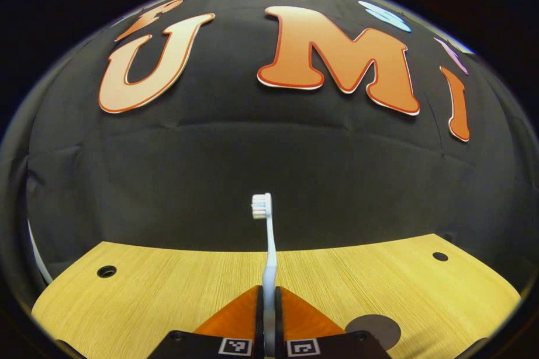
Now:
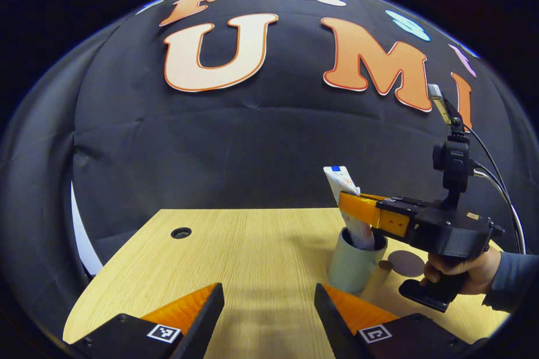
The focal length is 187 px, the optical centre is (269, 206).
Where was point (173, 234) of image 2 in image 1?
[99, 272]
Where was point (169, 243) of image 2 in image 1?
[92, 281]
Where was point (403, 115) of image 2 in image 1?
[379, 122]
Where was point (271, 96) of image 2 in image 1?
[192, 109]
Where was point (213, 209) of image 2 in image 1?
[146, 247]
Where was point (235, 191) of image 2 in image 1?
[164, 229]
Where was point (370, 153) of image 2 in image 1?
[334, 178]
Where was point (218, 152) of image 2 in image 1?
[140, 183]
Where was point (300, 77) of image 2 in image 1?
[228, 80]
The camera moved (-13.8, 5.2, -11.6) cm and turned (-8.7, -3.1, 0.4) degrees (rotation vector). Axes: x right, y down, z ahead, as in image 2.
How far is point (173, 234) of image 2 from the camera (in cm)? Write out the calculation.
Same point in image 1: (99, 272)
Lens distortion: too large to triangulate
Depth ≈ 44.6 cm
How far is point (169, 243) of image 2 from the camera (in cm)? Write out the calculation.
Same point in image 1: (92, 281)
Lens distortion: too large to triangulate
Depth ≈ 41.3 cm
